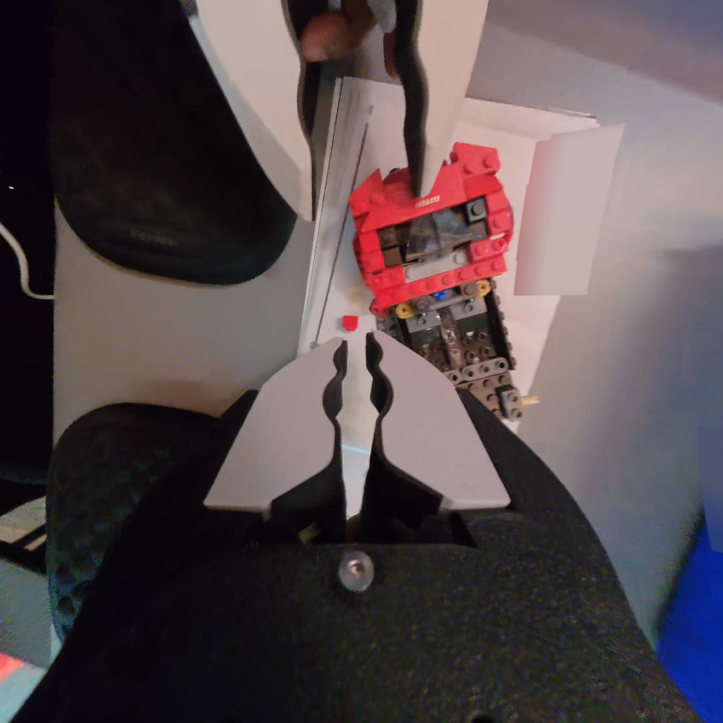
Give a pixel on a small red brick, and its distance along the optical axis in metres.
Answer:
[349, 323], 0.165 metres

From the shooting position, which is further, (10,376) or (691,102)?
(10,376)

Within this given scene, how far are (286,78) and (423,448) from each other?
107 millimetres

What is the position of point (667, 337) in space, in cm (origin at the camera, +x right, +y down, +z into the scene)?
(16.1, -1.2, 16.0)

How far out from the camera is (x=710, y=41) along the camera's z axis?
0.139m

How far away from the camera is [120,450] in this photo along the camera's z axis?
0.559 feet

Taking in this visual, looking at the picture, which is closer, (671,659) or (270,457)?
(270,457)

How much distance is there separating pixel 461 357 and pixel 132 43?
0.697ft

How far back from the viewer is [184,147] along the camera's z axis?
14.4 centimetres

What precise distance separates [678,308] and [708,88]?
102 mm

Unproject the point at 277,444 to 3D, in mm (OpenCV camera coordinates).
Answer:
(-21, 21, 76)

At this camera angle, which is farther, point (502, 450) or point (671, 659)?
point (671, 659)

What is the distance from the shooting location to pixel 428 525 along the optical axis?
0.193 feet

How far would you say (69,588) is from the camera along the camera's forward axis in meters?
0.183

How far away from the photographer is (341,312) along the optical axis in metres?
0.168

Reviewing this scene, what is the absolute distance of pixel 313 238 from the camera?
0.164 m

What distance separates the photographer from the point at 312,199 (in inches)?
4.28

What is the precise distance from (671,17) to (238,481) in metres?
0.260
